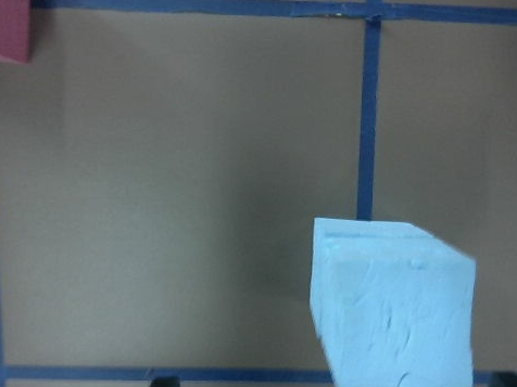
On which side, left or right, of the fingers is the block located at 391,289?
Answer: Right.
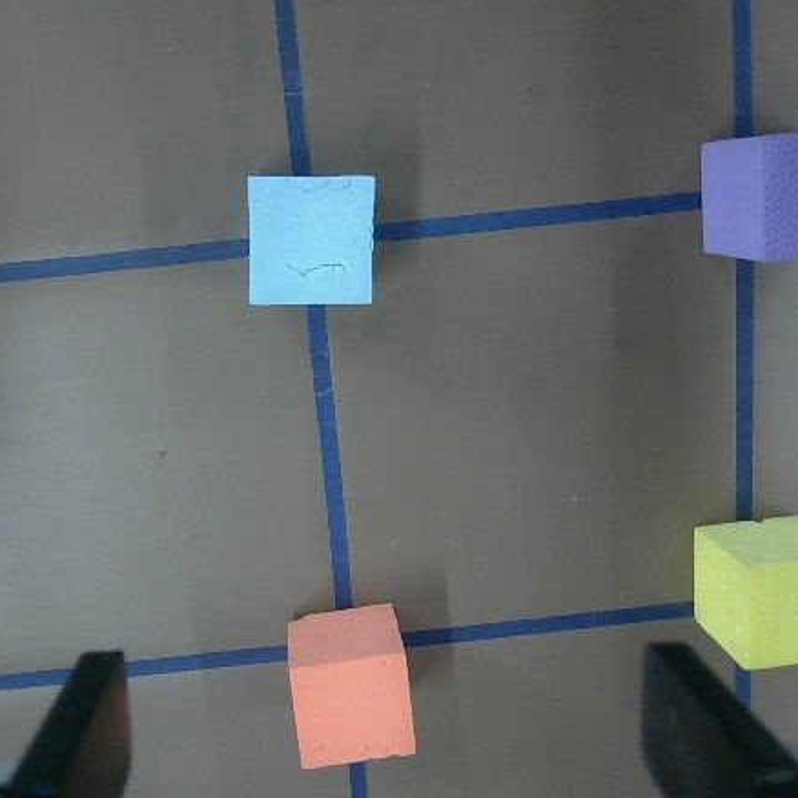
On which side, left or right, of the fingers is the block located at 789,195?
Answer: Right.
